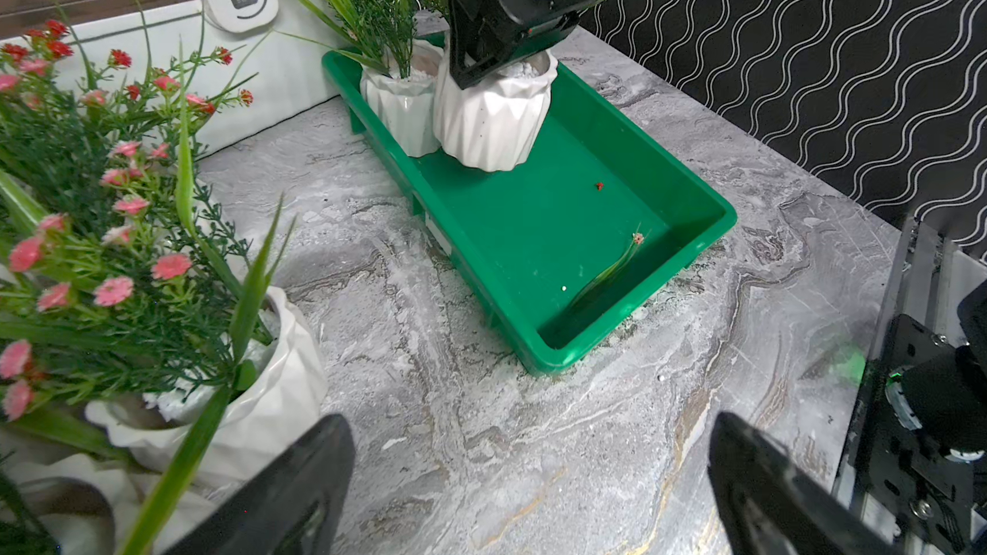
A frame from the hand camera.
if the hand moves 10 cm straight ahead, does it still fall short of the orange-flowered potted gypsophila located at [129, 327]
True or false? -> False.
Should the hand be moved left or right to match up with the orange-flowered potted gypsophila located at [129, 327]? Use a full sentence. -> Measured against the claw, the orange-flowered potted gypsophila located at [129, 327] lies left.
